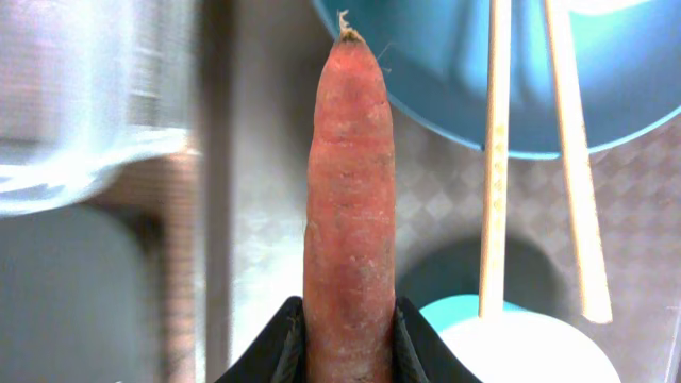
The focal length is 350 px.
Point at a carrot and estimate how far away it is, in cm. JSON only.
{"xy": [348, 278], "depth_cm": 7.7}
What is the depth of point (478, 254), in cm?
19.4
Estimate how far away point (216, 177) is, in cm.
17.5
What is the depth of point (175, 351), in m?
0.186
